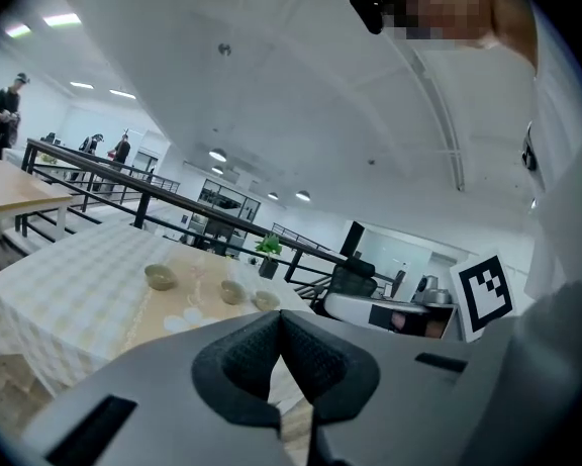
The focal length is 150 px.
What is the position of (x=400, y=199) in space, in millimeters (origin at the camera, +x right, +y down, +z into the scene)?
(3108, -948, 3841)

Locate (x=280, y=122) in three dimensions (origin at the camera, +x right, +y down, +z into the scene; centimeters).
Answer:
(-21.5, -262.5, 319.6)

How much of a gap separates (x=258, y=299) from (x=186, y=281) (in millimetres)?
314

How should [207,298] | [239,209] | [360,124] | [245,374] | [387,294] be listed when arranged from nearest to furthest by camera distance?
[245,374] → [207,298] → [387,294] → [360,124] → [239,209]

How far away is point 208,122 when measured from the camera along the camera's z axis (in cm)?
349.3

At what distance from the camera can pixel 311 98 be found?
237.5 centimetres

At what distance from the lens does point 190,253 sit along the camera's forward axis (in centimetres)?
78.7

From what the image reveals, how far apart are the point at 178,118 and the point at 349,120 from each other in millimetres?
4029

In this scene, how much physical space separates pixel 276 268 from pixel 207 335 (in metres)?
0.953

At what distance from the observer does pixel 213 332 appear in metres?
0.068

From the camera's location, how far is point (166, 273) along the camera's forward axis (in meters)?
0.458

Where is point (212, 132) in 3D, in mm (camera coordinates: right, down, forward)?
(-2400, -3176, 3964)

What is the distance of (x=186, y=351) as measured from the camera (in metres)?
0.048

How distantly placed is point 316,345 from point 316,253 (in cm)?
157.0

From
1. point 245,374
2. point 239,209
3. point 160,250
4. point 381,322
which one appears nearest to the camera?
point 245,374

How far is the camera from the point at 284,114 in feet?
9.640

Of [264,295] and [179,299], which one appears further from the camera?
[264,295]

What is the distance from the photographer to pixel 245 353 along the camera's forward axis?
66mm

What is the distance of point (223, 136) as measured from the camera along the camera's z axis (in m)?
4.148

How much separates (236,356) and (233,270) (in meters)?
0.886

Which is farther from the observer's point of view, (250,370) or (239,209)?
(239,209)

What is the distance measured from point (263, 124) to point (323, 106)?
1.657 meters
